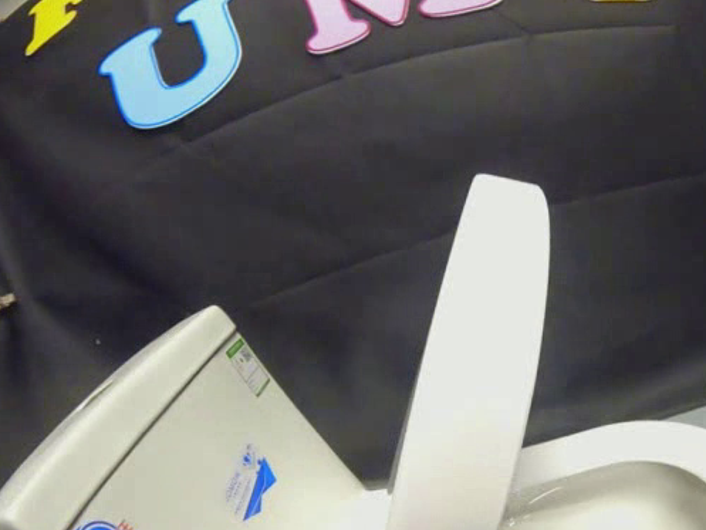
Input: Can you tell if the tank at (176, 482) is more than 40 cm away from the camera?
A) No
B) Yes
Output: A) No
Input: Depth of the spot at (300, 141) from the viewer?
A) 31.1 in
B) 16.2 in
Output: A) 31.1 in
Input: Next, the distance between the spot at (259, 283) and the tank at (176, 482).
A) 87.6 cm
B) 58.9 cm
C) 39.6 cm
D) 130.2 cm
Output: B) 58.9 cm
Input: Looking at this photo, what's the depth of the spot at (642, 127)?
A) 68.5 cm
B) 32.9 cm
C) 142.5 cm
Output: A) 68.5 cm
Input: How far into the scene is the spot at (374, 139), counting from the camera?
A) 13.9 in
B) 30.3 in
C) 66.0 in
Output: B) 30.3 in
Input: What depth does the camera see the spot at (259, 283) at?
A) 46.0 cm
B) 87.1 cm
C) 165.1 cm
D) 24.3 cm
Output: B) 87.1 cm
